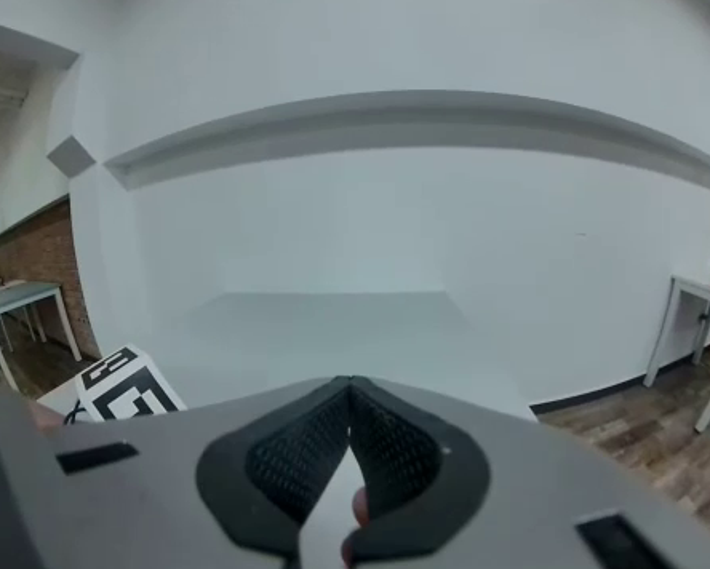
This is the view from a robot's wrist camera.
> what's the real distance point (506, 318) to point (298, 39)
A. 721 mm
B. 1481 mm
B.
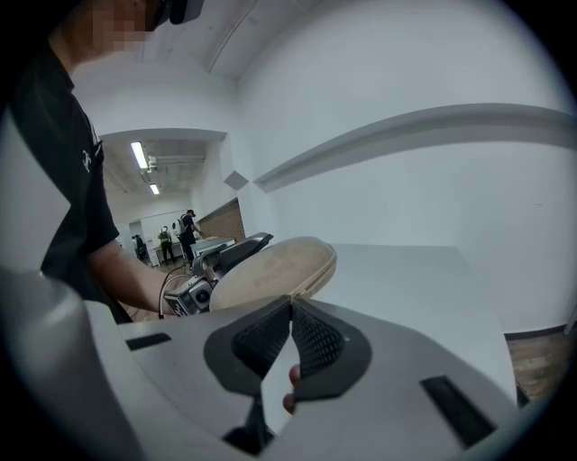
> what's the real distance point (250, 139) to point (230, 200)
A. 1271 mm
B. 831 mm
A.
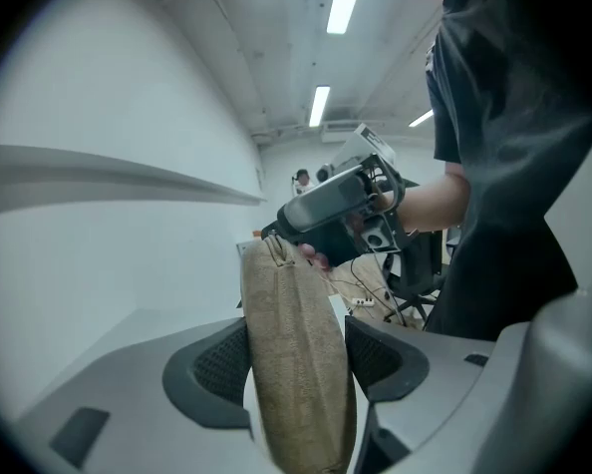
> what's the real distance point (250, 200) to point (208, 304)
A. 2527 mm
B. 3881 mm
A.
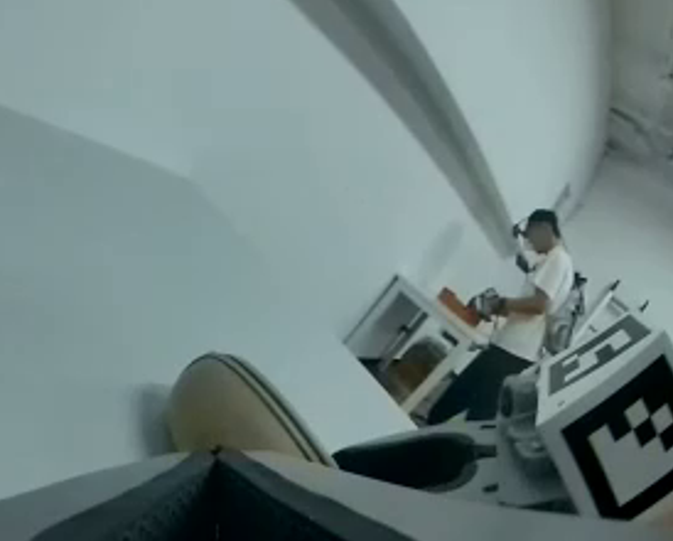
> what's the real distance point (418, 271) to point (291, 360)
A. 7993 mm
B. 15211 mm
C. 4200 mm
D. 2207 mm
D.
